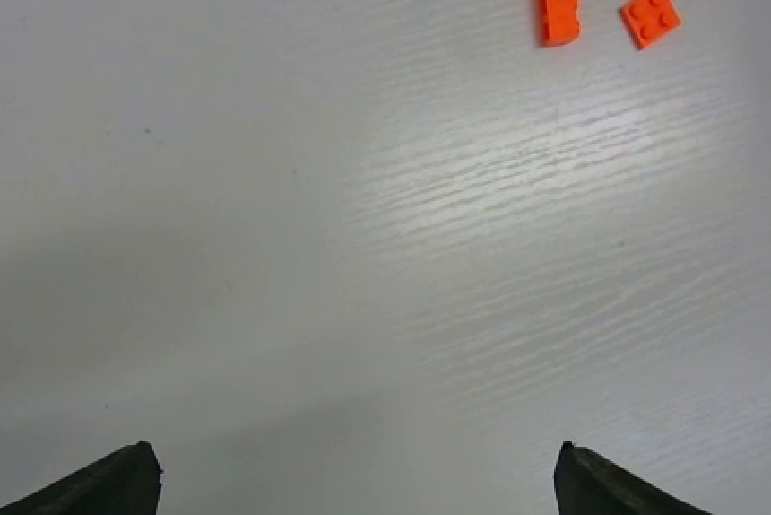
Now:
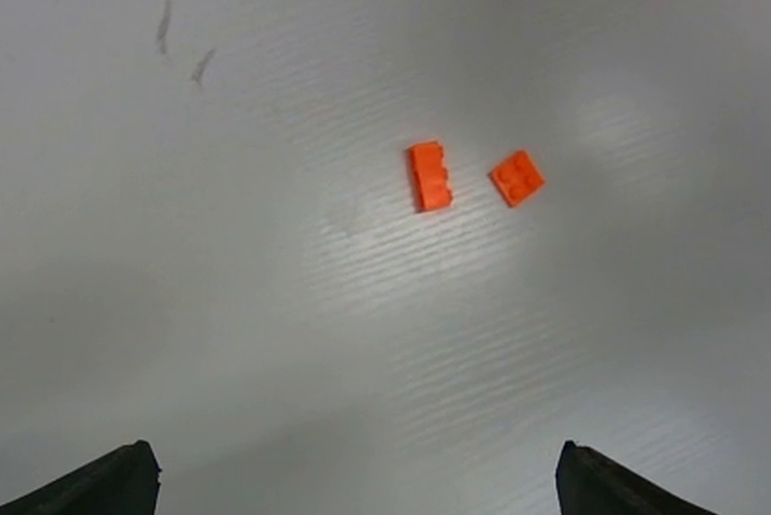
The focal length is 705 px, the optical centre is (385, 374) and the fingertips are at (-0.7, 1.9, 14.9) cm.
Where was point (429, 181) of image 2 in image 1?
[557, 10]
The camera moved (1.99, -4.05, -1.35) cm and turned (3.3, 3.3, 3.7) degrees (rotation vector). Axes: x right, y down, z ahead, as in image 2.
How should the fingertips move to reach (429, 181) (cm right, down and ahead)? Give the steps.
In image 1: (557, 10)
Lens distortion: small
With the camera's turn undone = (557, 10) rotated by (-3.3, -3.3, -3.7) degrees = (489, 55)
Disparity in y = 55 - 181 = -126 px
Pixels from centre = 55 - 374 = -319 px
Depth = (focal length · move down - pixels from centre · move ahead) / disparity = (705 · (-4.05) - (-319) · (-1.35)) / (-126) = (-2855.25 - 430.65) / (-126) = -3285.9 / (-126) = 26.1 cm
Right of the camera = (x - centre x) · depth / focal length = (429 - 385) · 26.1 / 705 = 1.6 cm
Down from the camera = (y - centre y) · depth / focal length = (181 - 374) · 26.1 / 705 = -7.1 cm
Offset = (right, down, depth) - fingertips = (1.6, -7.1, 26.1) - (-0.7, 1.9, 14.9) = (2.3, -9.0, 11.2) cm
Would the fingertips close on that exact spot? no
